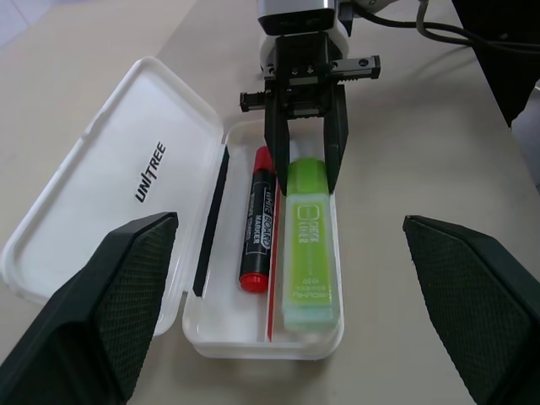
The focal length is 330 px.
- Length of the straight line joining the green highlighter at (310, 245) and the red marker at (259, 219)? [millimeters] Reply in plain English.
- Around 49 millimetres, point to point.
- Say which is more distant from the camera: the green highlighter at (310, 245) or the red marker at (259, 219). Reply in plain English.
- The red marker lies farther out.
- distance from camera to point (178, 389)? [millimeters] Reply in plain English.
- It's 174 millimetres away.
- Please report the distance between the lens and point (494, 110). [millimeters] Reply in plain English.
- I'd say 272 millimetres.
